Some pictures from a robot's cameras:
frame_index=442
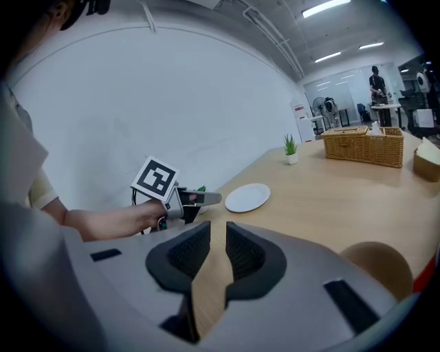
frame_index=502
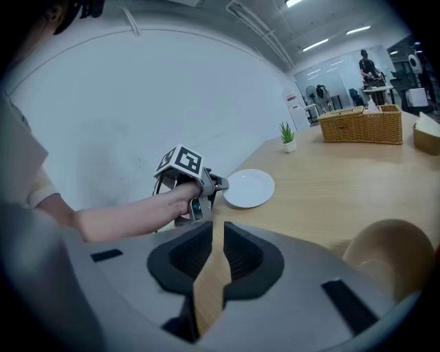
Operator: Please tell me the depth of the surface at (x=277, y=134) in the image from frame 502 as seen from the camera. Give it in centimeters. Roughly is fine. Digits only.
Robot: 113
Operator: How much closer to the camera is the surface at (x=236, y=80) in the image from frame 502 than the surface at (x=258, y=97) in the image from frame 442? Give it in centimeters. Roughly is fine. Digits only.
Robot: 14
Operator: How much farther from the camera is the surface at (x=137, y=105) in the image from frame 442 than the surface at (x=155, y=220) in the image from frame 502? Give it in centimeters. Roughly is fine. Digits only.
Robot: 20
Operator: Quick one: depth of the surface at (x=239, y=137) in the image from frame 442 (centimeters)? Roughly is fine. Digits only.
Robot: 71
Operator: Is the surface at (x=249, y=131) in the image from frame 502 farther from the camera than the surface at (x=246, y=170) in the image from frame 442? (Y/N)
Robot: Y.
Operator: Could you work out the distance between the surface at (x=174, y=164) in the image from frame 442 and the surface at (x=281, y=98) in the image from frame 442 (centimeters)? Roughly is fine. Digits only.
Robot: 201
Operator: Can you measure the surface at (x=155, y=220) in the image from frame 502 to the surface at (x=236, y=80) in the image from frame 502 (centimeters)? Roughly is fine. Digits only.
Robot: 120
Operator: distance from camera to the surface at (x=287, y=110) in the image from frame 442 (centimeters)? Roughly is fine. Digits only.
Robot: 151
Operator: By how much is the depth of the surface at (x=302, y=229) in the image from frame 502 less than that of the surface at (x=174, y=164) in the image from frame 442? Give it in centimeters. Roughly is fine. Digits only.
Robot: 32
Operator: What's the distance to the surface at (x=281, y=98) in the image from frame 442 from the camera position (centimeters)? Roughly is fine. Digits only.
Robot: 141
